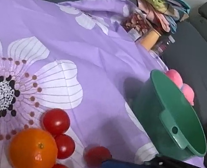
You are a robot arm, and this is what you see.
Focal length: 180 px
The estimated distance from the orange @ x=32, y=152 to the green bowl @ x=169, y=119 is 21.1 centimetres.
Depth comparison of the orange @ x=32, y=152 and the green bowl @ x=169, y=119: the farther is the green bowl.
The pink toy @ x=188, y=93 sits 70.5 centimetres from the camera.
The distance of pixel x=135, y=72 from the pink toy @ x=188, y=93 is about 36.4 centimetres.
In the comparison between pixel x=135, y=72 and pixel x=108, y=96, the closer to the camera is pixel x=108, y=96.
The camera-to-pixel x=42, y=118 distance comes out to 18.8 centimetres.
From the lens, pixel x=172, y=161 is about 17.7 centimetres away.
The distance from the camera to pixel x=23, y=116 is 18.4 centimetres.
